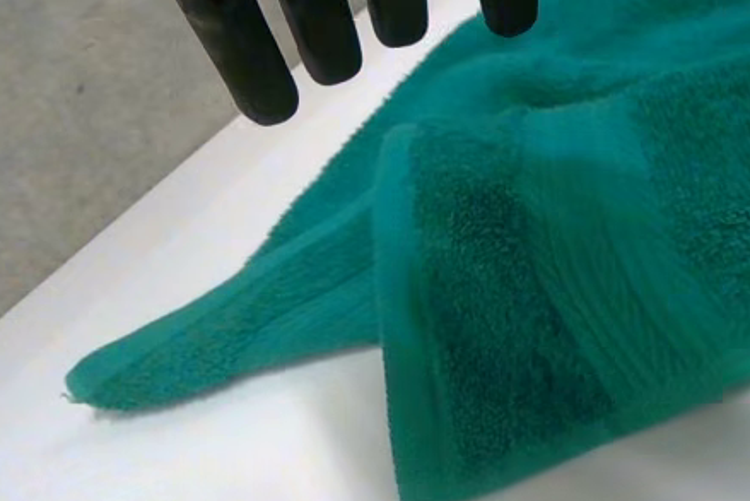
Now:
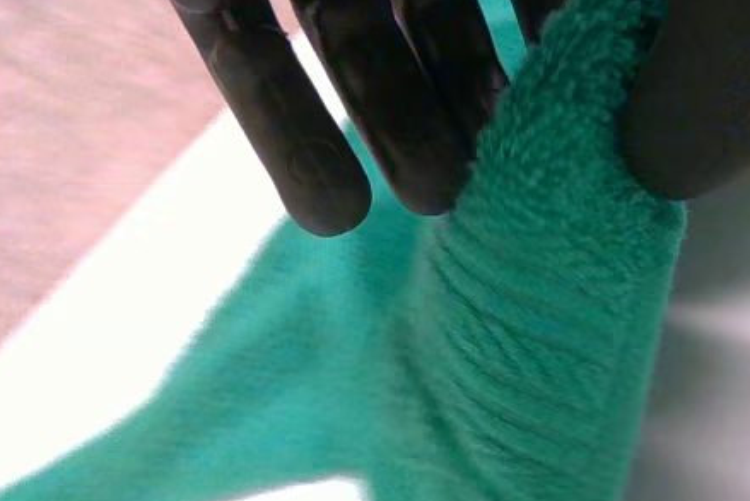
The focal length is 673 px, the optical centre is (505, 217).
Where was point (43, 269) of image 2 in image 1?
[140, 170]
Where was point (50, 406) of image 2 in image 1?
[148, 285]
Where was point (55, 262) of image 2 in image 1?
[150, 166]
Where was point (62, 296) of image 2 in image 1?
[155, 197]
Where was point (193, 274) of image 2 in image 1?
[283, 189]
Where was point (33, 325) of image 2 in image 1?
[127, 219]
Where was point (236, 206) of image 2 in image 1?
[325, 134]
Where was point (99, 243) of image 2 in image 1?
[190, 155]
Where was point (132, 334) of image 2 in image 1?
[224, 233]
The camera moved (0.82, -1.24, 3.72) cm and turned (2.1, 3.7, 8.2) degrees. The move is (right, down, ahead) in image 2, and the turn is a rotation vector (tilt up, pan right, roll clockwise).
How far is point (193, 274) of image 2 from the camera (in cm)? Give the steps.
In image 1: (283, 189)
Lens distortion: small
Without the rotation = (283, 189) rotated by (-2.1, -3.7, -8.2) degrees = (234, 249)
Disparity in x = 234 − 193 = 41 px
Pixels from centre = 234 − 505 = -271 px
Depth = (focal length × move right − pixels from centre × move ahead) / disparity = (673 × 0.82 − (-271) × 3.72) / 41 = (551.86 − (-1008.12)) / 41 = 1559.98 / 41 = 38.0 cm
